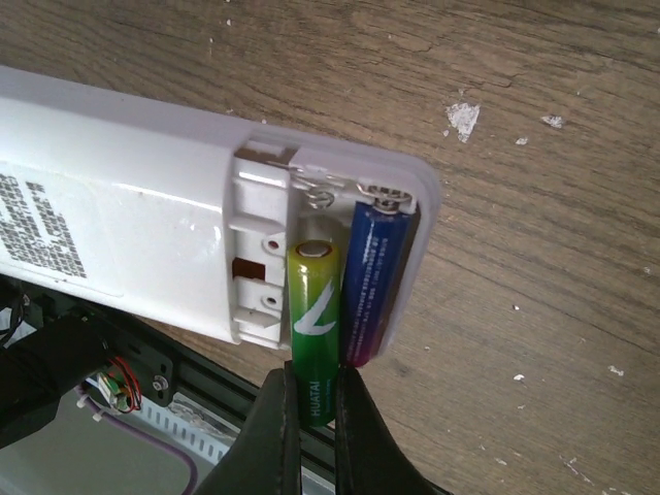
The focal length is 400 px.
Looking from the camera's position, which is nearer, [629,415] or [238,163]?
[238,163]

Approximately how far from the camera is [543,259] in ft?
0.734

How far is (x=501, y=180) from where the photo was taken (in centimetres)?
21.8

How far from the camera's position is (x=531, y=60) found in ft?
0.636

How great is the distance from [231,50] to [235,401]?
287 millimetres

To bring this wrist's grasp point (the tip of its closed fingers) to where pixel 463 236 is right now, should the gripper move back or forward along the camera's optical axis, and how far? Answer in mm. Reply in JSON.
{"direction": "forward", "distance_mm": 141}

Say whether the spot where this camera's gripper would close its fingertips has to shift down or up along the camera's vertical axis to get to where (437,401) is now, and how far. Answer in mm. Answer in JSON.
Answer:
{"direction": "down", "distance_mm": 75}

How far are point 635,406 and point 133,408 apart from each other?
1.349 feet

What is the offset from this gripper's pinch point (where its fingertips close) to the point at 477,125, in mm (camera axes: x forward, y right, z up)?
(117, 78, 99)

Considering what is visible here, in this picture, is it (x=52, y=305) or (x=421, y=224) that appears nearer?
(x=421, y=224)

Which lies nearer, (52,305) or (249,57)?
(249,57)

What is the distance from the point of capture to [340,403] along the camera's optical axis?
7.4 centimetres

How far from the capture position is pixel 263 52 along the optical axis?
241 millimetres

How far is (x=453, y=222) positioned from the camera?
0.235 metres

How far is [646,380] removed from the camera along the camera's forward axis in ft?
0.740

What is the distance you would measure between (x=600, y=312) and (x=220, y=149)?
0.236 metres

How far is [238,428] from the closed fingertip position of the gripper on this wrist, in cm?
31.9

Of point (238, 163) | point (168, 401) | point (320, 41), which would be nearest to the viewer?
point (238, 163)

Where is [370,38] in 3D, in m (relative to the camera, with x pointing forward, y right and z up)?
(0.217, 0.023, 0.113)

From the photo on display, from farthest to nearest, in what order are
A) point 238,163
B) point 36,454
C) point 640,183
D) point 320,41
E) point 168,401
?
point 36,454 > point 168,401 > point 320,41 > point 640,183 > point 238,163

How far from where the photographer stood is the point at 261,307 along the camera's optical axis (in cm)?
8.9

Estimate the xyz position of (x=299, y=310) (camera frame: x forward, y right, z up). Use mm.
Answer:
(78, -6, -12)

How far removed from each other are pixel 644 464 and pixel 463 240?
0.177 metres

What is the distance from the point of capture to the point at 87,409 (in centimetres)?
46.7

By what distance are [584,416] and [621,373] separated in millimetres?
37

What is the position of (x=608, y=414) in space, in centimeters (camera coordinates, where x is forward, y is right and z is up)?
(24.0, 17.0, -10.1)
